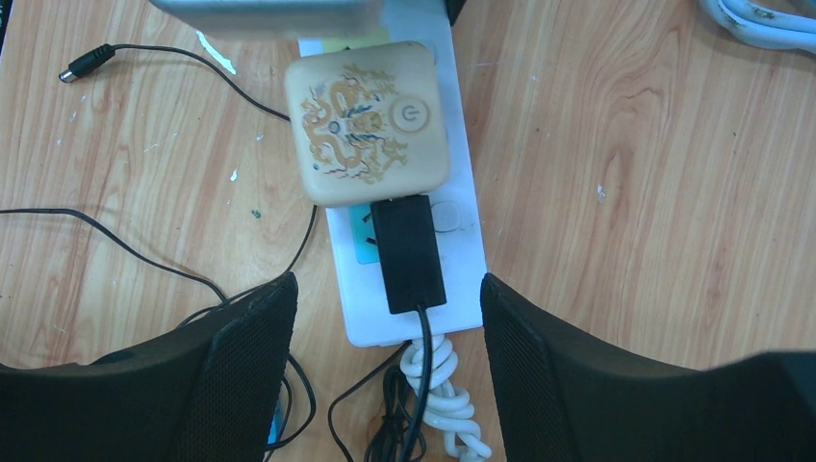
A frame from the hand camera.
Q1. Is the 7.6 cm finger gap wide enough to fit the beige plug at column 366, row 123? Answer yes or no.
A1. Yes.

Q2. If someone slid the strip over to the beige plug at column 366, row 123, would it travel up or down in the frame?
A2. Up.

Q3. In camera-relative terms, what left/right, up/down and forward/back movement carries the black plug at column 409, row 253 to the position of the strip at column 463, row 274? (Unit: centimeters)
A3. Right 2.8 cm, then down 1.3 cm, then forward 3.3 cm.

